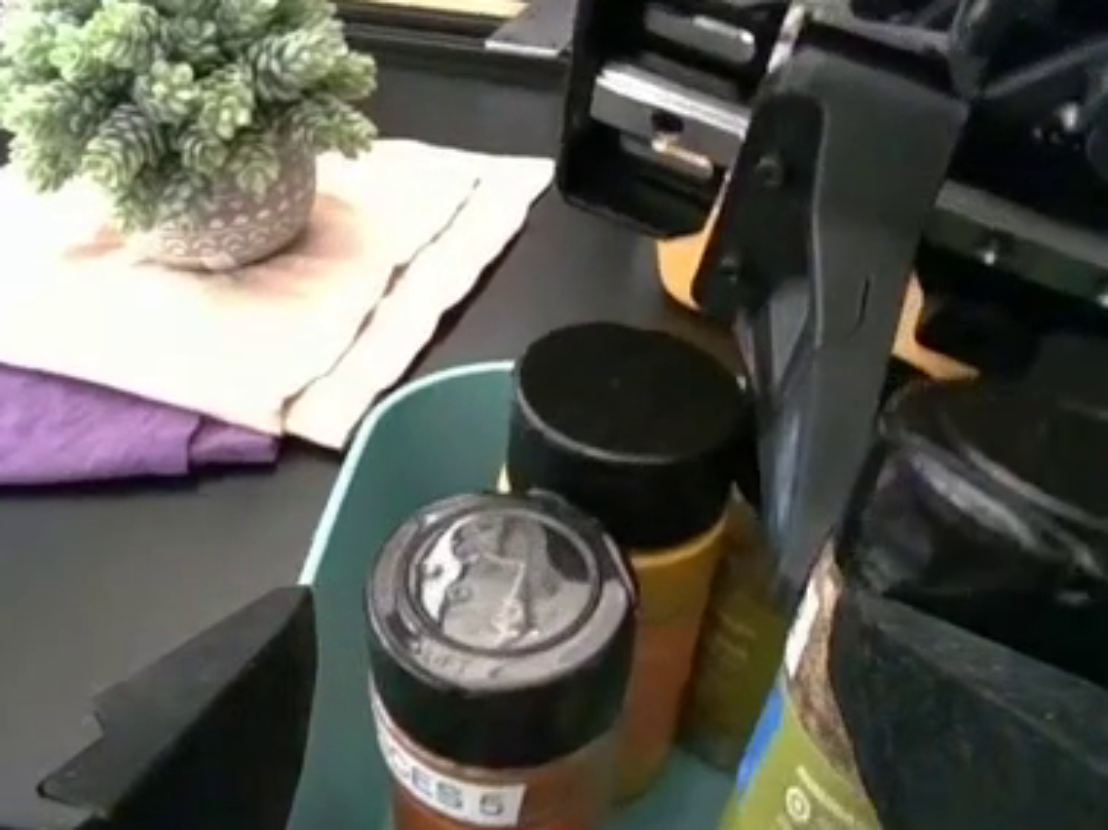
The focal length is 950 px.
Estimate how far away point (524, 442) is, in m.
0.176
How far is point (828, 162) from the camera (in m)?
0.142
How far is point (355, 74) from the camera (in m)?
0.390
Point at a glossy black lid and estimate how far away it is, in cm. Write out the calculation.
Pixel: (498, 591)
Endpoints: (499, 495), (499, 767)
Size in pixels = 767 - 495 = 272 px
True size ~ 4.5 cm
Distance from the camera = focal length * true size / size in pixels = 950 * 4.5 / 272 = 15.7 cm
